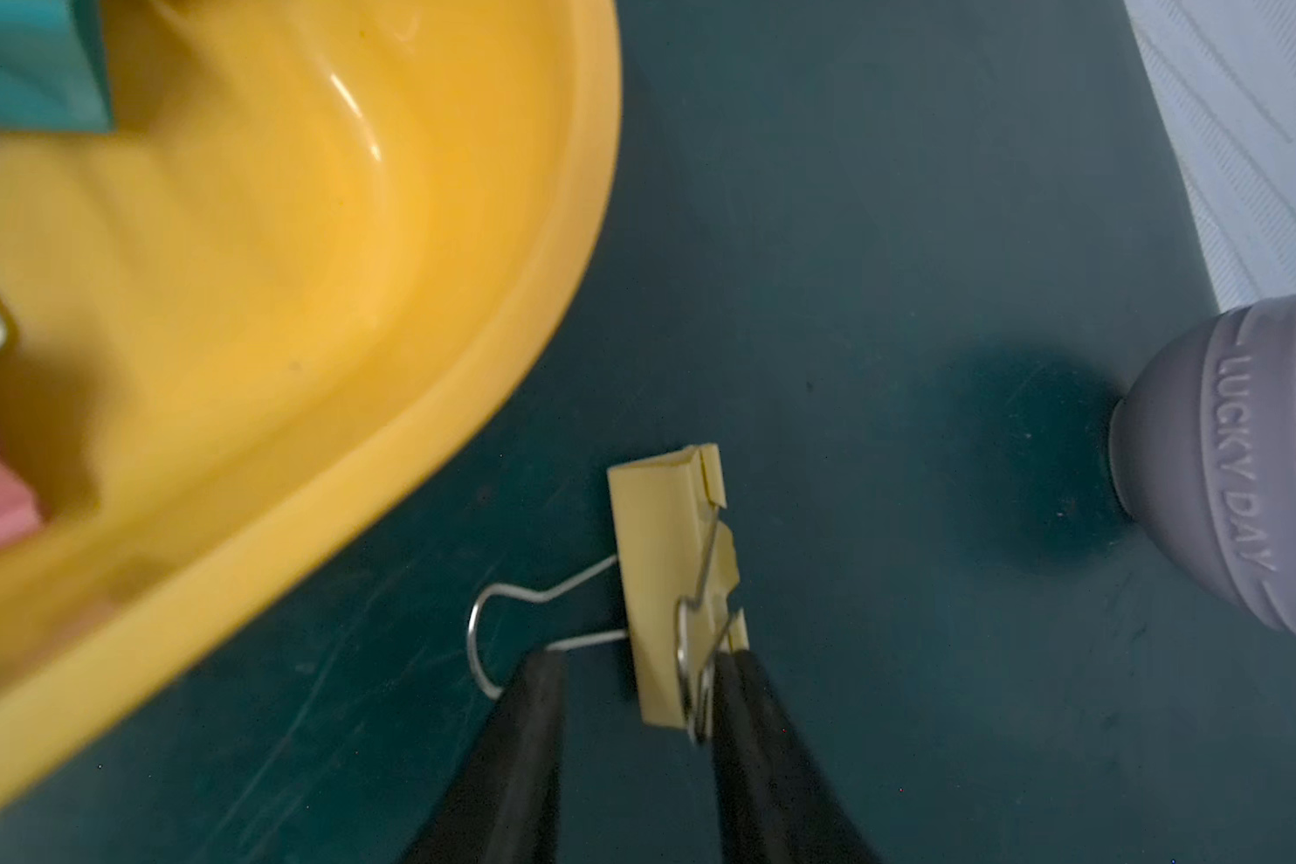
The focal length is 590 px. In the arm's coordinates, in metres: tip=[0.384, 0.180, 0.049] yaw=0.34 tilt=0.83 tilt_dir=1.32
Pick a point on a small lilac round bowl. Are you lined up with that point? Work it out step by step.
Small lilac round bowl: at (1268, 475)
Where the gripper would land, going straight down: (535, 636)
Gap right in the picture ≈ 0.223 m
Gap up in the picture ≈ 0.034 m
Picture right, in the arm's axes = (cos(yaw), sin(yaw)) = (cos(0.34), sin(0.34)) = (0.943, 0.333)
Picture up, in the arm's axes = (-sin(yaw), cos(yaw)) = (-0.333, 0.943)
Move = gap right * picture right + gap up * picture up = 0.223 * (0.943, 0.333) + 0.034 * (-0.333, 0.943) = (0.199, 0.106) m
Target = tip + move = (0.384, 0.180) + (0.199, 0.106) = (0.583, 0.286) m
Length of the move = sqrt(0.199^2 + 0.106^2) = 0.225 m
Lined up (within 0.02 m)? 0.225 >= 0.02, so no
